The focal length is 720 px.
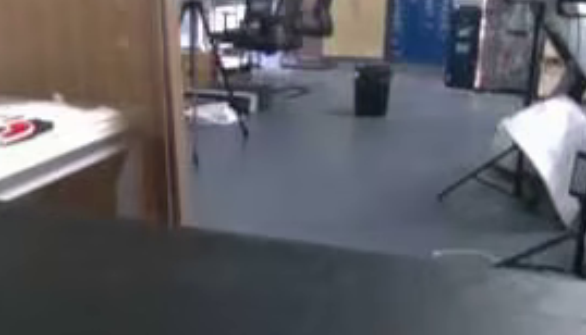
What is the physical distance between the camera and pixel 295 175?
3.947m

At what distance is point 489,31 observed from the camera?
6717 mm

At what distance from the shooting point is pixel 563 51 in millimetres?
3859

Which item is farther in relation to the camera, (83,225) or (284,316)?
(83,225)

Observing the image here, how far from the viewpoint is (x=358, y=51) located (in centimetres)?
782.1

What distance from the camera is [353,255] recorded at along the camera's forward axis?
62.9 centimetres

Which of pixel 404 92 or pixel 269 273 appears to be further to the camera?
pixel 404 92

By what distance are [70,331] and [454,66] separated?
22.828 feet

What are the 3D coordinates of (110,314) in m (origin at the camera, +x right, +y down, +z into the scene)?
(-0.135, 0.108, 0.511)

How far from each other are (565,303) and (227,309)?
0.251 m

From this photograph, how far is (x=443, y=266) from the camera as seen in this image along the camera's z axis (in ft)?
2.011

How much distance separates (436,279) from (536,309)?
0.257 feet

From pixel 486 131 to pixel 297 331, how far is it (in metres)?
4.690

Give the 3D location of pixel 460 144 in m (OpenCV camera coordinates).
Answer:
(1.025, -0.134, 4.644)

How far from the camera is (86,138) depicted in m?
1.120

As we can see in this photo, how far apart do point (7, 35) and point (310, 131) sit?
11.388 feet

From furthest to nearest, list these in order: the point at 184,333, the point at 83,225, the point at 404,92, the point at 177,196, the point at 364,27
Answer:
the point at 364,27 → the point at 404,92 → the point at 177,196 → the point at 83,225 → the point at 184,333

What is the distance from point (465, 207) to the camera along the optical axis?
11.278ft

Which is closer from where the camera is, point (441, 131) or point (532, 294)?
point (532, 294)

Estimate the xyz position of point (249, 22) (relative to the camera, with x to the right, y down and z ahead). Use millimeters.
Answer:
(-424, -1333, 6735)

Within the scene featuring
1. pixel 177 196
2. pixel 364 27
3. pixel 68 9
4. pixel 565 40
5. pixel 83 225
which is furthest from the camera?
pixel 364 27

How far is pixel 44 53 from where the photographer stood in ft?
5.199

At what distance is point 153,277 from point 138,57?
108.7cm
